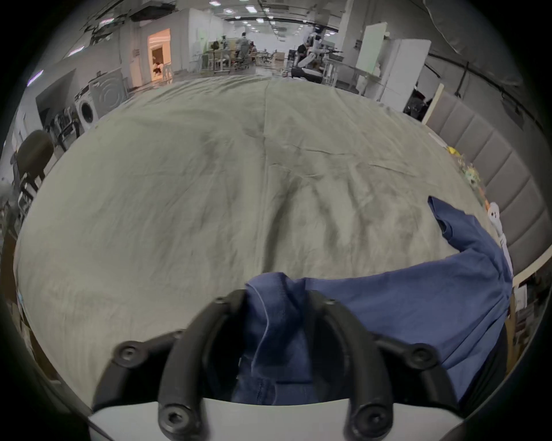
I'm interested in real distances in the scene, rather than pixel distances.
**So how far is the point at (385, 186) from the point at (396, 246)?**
Approximately 9.3 cm

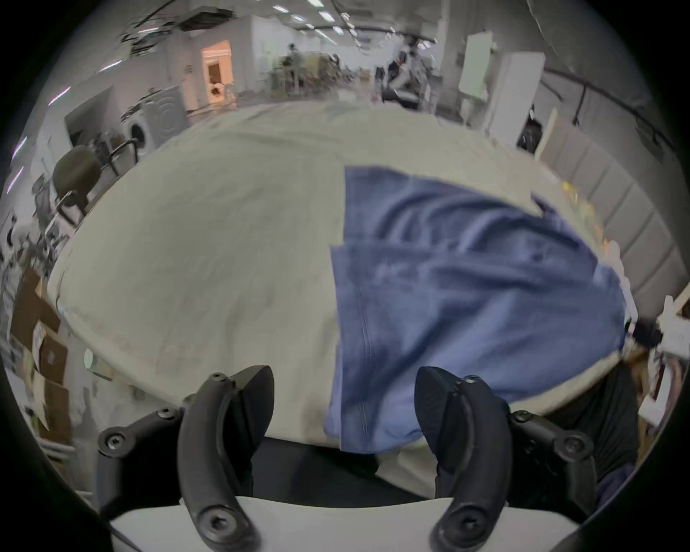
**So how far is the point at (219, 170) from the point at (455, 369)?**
Approximately 44.4 cm

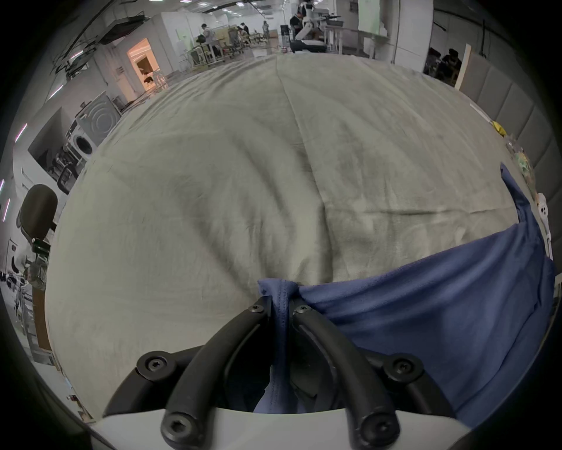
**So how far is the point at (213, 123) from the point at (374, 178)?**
Approximately 20.0 cm

